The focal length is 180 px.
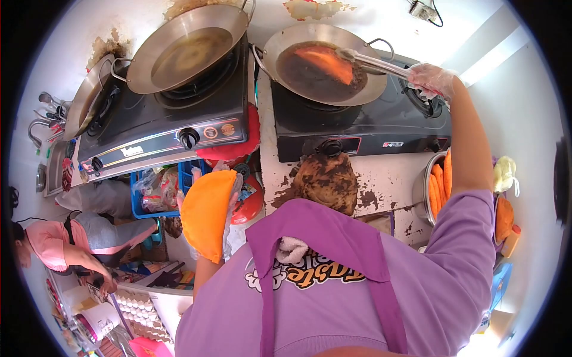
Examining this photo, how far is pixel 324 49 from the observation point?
0.418 metres

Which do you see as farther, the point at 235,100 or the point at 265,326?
the point at 235,100

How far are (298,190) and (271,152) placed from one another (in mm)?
138

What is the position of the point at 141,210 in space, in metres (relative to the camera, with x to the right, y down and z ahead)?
(-0.785, 0.145, 0.724)

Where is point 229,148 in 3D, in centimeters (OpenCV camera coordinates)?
(-15.5, -9.0, 44.9)

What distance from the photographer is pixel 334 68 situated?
404 millimetres

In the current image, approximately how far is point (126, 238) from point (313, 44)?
4.477 ft

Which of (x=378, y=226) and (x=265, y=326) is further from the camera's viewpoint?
(x=378, y=226)

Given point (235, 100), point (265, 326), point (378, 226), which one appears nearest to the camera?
point (265, 326)

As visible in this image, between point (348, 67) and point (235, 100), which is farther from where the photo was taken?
point (348, 67)

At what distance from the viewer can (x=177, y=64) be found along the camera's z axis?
31.4cm

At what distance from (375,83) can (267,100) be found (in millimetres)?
338

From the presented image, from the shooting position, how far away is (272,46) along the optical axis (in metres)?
0.365

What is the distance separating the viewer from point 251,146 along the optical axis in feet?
1.490

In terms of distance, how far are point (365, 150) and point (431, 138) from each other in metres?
0.265

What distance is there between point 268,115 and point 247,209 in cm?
50.8

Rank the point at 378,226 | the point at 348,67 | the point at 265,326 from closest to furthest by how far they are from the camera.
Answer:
the point at 265,326, the point at 348,67, the point at 378,226

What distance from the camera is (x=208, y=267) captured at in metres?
0.329

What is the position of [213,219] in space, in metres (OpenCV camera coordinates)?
(-0.147, 0.071, 0.328)

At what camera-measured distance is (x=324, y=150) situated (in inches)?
18.78

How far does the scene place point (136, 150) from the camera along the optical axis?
1.195ft

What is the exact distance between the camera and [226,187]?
352 mm

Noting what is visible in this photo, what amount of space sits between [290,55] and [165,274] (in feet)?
4.484
